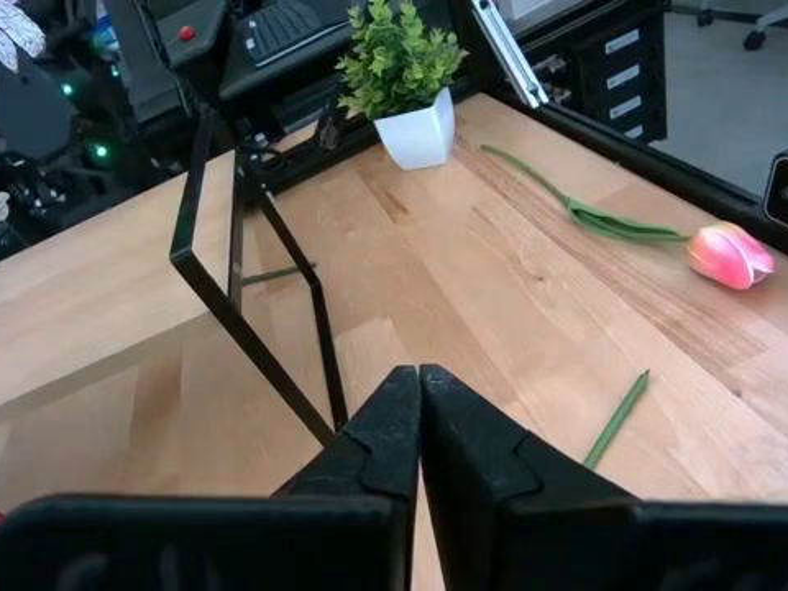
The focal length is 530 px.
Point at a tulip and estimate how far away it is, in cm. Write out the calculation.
Pixel: (729, 256)
Edges: (700, 230), (753, 283)
Span in the image = sqrt((753 - 700)^2 + (283 - 230)^2) = 75 px
Physical span: about 4.2 cm
Distance from the camera = focal length * physical span / span in the image = 530 * 4.2 / 75 = 29.7 cm
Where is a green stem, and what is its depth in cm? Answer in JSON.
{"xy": [637, 388], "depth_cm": 29.8}
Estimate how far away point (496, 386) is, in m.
0.337
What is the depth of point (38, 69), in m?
0.386
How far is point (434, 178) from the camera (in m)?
0.559
